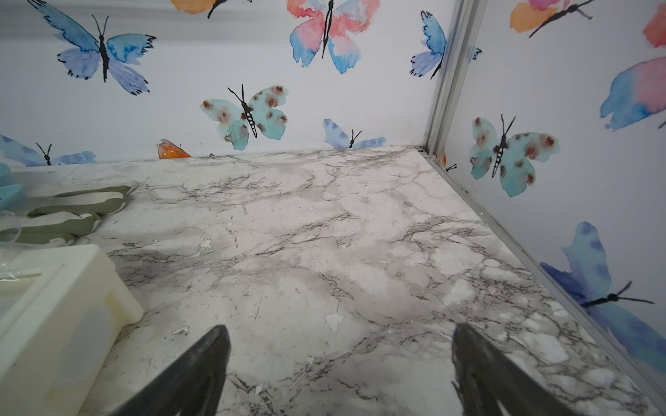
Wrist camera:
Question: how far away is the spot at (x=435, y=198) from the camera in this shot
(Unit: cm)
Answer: ~34.9 centimetres.

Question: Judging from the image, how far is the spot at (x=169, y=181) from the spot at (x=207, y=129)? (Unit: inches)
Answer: ~4.7 inches.

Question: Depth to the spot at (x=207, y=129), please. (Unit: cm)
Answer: ~42.9 centimetres.

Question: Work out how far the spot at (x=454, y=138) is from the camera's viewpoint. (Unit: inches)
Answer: ~18.3 inches.

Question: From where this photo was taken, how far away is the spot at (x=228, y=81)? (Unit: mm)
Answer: ~397 millimetres.

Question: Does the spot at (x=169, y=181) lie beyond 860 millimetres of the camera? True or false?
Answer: False.

